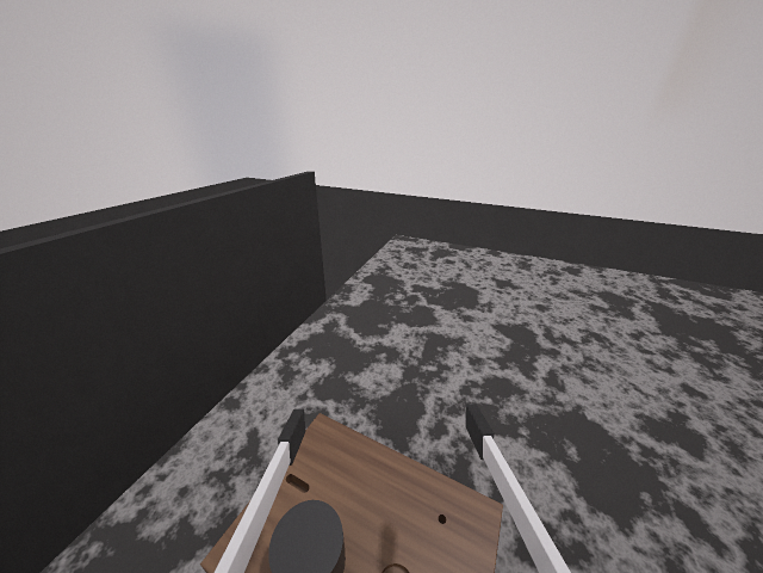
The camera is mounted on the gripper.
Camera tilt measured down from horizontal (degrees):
30
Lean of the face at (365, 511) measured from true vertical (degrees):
90
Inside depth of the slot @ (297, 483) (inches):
0.4
